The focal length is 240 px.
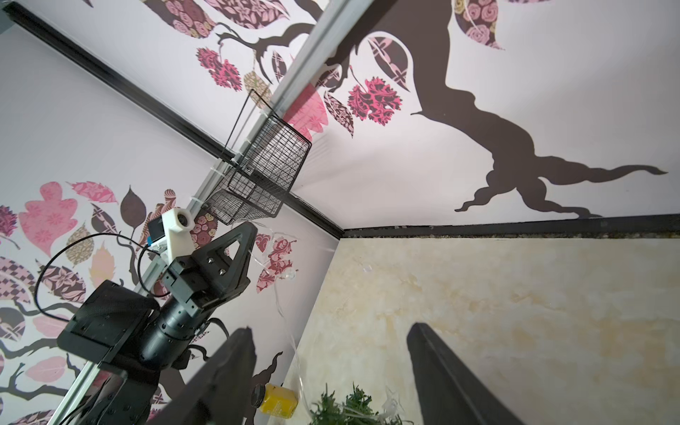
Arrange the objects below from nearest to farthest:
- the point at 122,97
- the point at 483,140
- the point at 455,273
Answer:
the point at 483,140, the point at 455,273, the point at 122,97

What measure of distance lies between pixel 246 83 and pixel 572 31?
447 millimetres

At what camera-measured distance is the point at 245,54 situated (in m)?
0.386

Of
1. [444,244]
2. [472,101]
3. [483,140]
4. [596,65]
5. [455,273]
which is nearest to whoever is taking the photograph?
[596,65]

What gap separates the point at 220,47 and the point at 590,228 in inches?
24.69

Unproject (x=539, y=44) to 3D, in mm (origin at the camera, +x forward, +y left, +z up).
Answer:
(241, -212, 151)

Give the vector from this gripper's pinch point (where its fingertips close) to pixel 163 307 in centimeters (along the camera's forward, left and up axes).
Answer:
(20.9, 21.5, -7.2)

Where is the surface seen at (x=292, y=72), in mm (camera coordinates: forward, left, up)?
(332, 54, 172)

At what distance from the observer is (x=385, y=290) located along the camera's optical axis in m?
0.567

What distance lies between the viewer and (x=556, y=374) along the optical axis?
0.949 feet

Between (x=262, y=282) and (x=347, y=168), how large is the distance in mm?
446

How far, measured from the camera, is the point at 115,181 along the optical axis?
1.919 ft

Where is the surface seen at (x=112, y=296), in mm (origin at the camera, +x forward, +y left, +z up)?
(280, 258, -102)

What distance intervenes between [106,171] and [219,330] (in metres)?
0.477

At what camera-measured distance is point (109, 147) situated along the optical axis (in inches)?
22.97

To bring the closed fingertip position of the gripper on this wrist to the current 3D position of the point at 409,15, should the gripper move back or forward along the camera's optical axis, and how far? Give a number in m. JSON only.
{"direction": "forward", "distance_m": 0.169}

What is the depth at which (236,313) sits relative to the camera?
2.308 feet

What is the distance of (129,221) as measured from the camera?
23.28 inches

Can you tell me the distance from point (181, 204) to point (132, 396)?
46.8 centimetres

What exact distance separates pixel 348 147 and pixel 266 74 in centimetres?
19.4

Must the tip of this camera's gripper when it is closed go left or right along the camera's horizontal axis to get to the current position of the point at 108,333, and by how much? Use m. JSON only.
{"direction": "left", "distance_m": 0.261}

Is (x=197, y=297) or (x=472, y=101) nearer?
(x=197, y=297)

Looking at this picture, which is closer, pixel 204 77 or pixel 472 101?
pixel 472 101

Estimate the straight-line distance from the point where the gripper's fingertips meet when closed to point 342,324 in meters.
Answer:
0.580

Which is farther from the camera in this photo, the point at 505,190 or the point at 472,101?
the point at 505,190

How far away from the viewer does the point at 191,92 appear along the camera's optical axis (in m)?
0.536

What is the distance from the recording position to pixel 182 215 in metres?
0.338
